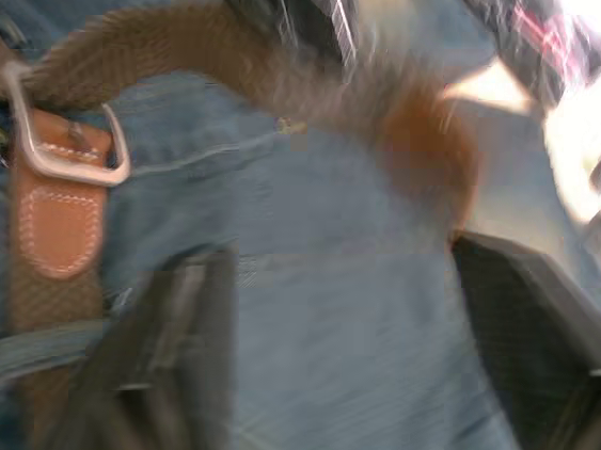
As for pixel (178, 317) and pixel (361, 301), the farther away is pixel (361, 301).
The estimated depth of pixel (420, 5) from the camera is 0.45m.
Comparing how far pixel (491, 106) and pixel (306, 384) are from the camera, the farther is pixel (491, 106).
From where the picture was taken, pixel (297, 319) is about 0.22m away.
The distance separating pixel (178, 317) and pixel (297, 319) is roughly 0.16m.
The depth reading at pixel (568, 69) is 0.49m.
